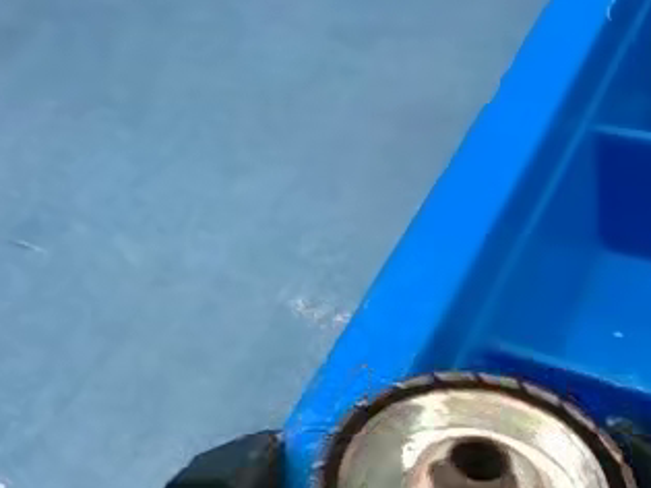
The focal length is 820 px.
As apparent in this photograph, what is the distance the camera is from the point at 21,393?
0.207 meters

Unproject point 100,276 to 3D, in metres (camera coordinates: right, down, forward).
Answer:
(-0.063, 0.009, 0.235)

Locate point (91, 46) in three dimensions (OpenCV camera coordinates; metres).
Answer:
(-0.089, -0.075, 0.328)

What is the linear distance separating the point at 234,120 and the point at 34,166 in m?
0.068

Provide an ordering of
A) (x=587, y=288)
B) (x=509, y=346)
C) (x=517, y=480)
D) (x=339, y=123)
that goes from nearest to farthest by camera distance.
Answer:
(x=517, y=480)
(x=509, y=346)
(x=587, y=288)
(x=339, y=123)

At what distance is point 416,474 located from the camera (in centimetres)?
9.2

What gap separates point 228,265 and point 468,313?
114 millimetres

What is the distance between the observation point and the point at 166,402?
0.197m

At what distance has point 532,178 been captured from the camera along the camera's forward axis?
0.444ft

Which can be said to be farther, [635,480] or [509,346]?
[509,346]

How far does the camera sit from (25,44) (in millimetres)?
340

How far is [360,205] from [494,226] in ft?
0.349

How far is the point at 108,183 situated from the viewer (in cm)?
26.5

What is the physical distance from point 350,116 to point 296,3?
77 millimetres

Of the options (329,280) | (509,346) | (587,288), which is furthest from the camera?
(329,280)

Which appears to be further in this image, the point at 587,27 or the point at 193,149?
the point at 193,149

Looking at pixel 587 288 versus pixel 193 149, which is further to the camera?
pixel 193 149

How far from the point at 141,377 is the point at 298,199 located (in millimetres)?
69

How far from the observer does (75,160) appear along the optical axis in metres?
0.277

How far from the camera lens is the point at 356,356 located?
0.382ft

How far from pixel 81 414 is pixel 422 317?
0.113 meters

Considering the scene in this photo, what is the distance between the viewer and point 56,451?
191 millimetres

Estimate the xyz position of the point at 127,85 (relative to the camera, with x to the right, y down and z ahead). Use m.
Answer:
(-0.070, -0.056, 0.303)
